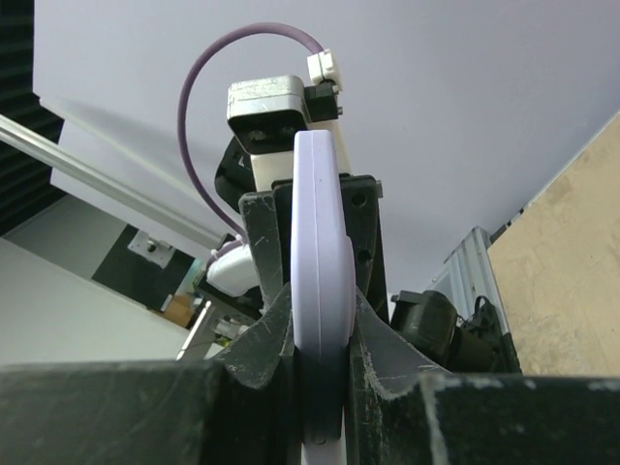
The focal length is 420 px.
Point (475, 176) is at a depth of 71.3 centimeters.
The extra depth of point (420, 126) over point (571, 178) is 11.5 centimeters.
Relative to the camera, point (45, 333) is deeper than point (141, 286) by 150.5 centimeters.
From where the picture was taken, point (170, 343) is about 304.5 centimeters away.
